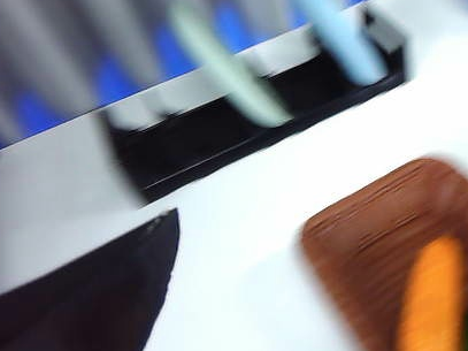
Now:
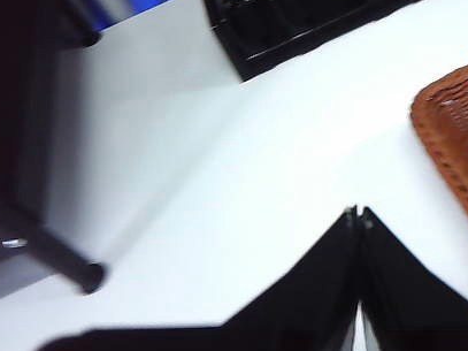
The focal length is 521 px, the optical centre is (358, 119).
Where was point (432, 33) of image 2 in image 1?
[312, 163]
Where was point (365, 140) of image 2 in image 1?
[257, 263]
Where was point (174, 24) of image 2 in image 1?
[65, 150]
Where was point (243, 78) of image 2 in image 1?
[140, 205]
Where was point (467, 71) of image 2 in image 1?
[341, 207]
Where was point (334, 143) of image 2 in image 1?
[229, 267]
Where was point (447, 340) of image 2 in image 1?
on the gripper
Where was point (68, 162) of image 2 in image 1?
out of view
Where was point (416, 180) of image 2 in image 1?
[303, 297]
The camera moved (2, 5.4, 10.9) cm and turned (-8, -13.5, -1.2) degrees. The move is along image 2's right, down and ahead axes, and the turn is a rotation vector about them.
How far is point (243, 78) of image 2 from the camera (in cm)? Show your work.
Same point in image 1: (140, 205)
Lens distortion: small
With the camera's turn undone = (140, 205) rotated by (8, 13.5, 1.2) degrees = (275, 125)
Disparity in y = 125 - 78 = 47 px
Pixels from centre = 125 - 119 = 6 px
Depth = (focal length * move down - pixels from centre * move ahead) / disparity = (521 * 5.4 - 6 * 10.9) / 47 = (2813.4 - 65.4) / 47 = 2748 / 47 = 58.5 cm
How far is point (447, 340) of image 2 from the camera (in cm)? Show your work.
Same point in image 1: it moves with the camera, so can't triangulate
Depth by eye ~ 5.5 cm
